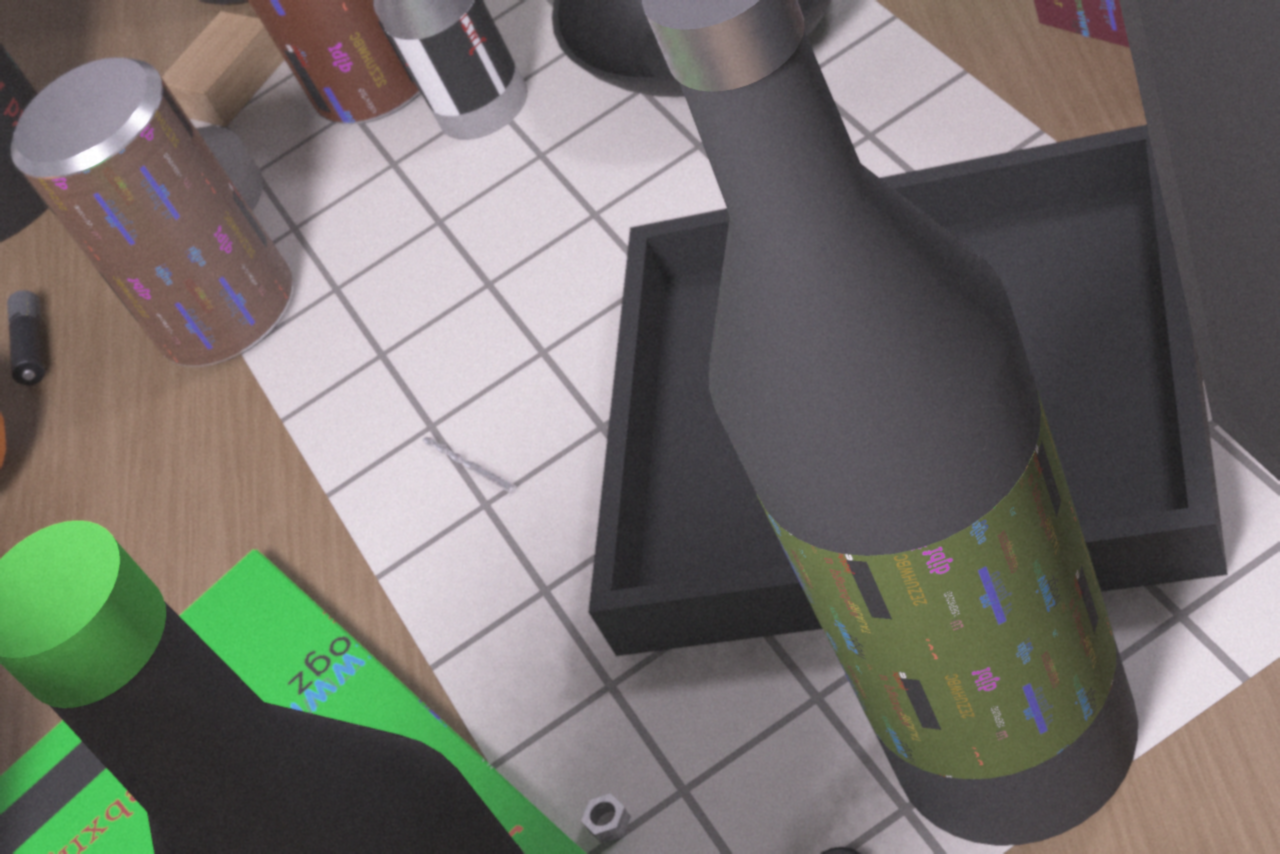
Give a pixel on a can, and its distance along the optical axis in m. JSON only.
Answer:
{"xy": [153, 210], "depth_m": 0.817}

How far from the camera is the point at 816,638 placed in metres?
0.689

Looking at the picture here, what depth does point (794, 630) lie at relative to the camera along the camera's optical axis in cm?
69.2

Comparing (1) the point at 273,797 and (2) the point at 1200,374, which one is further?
(2) the point at 1200,374

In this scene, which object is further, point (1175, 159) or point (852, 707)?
point (852, 707)

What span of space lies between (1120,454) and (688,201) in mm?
232

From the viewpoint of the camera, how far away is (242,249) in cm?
85.6

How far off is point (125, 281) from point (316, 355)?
0.270 feet

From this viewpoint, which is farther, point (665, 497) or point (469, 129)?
point (469, 129)

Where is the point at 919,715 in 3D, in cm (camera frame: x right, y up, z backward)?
(7.6, -7.9, -56.9)

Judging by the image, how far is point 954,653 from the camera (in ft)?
1.778

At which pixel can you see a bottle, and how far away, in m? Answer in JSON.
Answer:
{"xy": [899, 449], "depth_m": 0.482}

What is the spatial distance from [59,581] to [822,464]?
18.4 centimetres

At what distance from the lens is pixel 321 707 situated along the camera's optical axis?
0.729 metres

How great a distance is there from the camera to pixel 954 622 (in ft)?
1.745

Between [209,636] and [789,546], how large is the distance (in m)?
0.310

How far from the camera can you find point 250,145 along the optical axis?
0.975 meters

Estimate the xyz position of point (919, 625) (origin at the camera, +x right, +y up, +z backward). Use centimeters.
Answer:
(7.1, -5.1, -53.3)

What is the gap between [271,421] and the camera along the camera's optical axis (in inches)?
33.41
